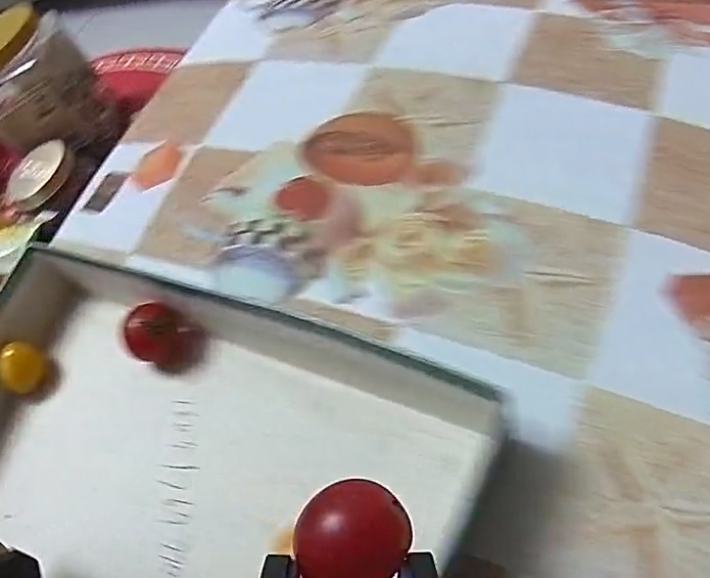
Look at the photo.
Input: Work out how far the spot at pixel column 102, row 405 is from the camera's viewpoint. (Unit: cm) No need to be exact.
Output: 23 cm
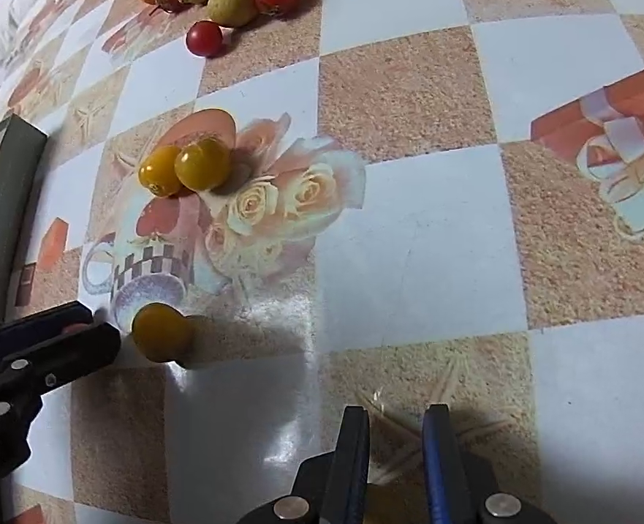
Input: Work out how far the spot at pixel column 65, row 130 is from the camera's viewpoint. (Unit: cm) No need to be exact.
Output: 26 cm
